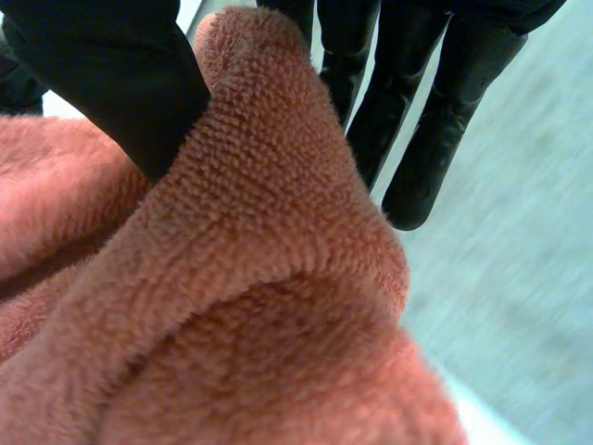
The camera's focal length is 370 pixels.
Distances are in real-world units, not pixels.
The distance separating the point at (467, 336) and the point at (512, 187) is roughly 25.2 cm.
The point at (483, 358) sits 59.2 cm from the camera.
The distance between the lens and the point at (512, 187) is 56.8 cm.
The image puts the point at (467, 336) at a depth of 60.3 cm.
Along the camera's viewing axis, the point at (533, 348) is 55.9 cm out.
